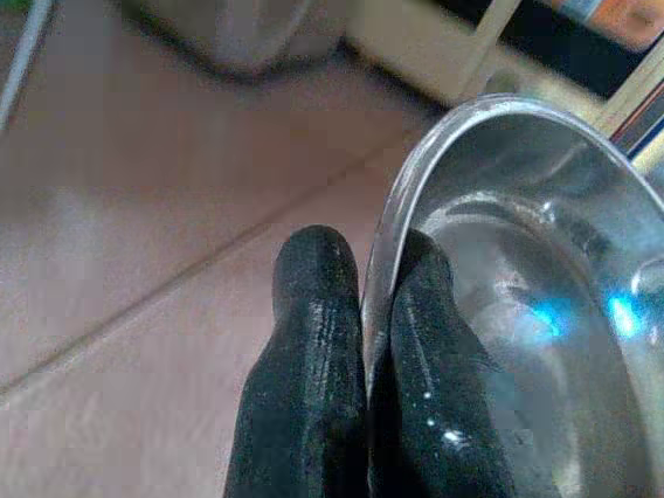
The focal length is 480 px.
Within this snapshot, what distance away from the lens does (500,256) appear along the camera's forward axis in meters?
0.166

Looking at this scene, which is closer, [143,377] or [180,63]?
[143,377]

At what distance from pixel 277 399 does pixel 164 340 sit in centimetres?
10.4

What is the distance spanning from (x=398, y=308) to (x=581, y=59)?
253 millimetres

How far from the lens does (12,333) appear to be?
0.138 meters

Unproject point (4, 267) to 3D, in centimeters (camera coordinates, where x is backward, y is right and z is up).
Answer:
(-14.9, -10.4, -0.6)

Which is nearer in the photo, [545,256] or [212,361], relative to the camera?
[212,361]

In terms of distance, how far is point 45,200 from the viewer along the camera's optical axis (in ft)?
0.559

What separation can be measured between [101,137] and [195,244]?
0.068 m

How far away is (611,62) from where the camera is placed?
25.6 centimetres

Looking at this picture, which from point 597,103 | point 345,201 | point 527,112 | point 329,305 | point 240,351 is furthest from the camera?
point 597,103

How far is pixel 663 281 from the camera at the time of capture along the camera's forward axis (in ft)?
0.558

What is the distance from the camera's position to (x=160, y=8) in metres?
0.253

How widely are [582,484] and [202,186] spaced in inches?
7.03

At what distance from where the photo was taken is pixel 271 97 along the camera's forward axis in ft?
0.868

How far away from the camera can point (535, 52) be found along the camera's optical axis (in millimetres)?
269

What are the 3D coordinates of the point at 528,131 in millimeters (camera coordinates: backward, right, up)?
(-142, 59, 35)

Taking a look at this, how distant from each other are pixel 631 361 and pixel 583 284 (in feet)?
0.105

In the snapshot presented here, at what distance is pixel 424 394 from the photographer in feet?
0.198

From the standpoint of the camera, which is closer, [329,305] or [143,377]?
[329,305]

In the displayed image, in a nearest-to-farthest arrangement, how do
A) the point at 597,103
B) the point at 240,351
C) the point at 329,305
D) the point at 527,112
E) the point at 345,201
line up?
the point at 329,305
the point at 527,112
the point at 240,351
the point at 345,201
the point at 597,103

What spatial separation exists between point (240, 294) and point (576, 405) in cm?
12.6

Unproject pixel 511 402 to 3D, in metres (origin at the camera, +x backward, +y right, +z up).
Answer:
(-0.061, 0.023, -0.020)
